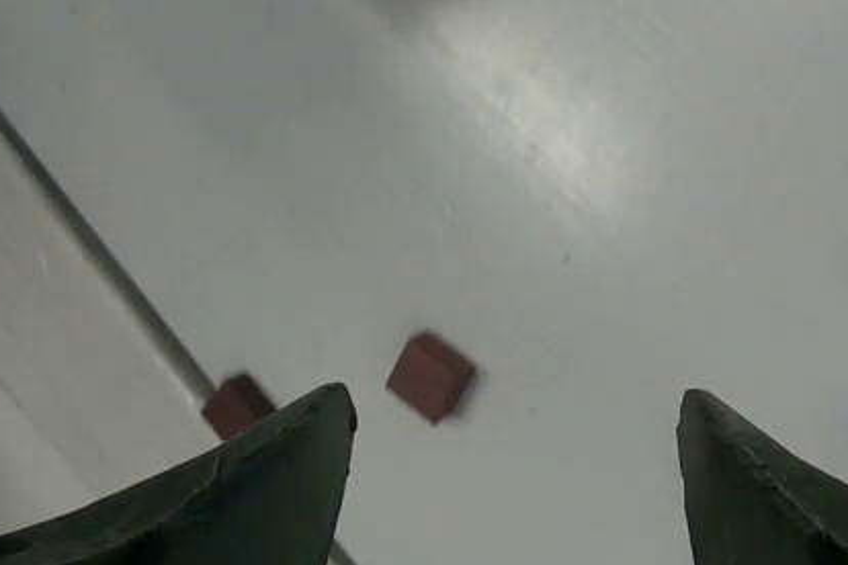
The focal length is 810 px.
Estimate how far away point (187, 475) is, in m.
0.10
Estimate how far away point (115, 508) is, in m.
0.09
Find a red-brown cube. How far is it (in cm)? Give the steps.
Location: (431, 379)
Edge pixels: (401, 354), (460, 399)
Apparent span = √((460 − 401)² + (399 − 354)²) = 74 px
True span ≈ 3.2 cm
Distance from the camera = focal length × true span ÷ apparent span = 810 × 3.2 ÷ 74 = 35.0 cm
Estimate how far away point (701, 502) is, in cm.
12.6
